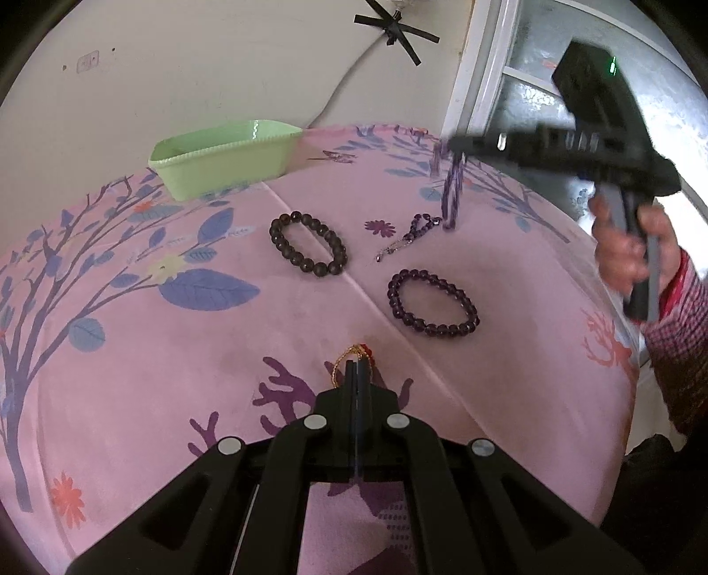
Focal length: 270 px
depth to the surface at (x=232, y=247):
19 cm
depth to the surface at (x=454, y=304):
18 cm
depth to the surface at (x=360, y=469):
7 cm
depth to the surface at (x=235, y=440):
7 cm
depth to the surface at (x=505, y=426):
12 cm
